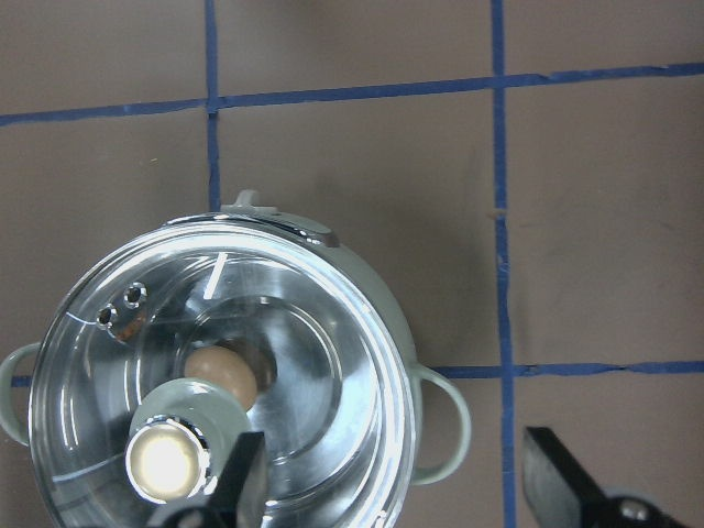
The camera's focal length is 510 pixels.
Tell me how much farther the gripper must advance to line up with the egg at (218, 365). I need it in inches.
8.0in
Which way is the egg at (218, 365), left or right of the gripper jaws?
left
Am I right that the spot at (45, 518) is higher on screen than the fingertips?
no
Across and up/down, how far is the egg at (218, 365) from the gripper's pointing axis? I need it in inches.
4.3in to the left; 1.5in down
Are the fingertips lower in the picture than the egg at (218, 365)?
yes
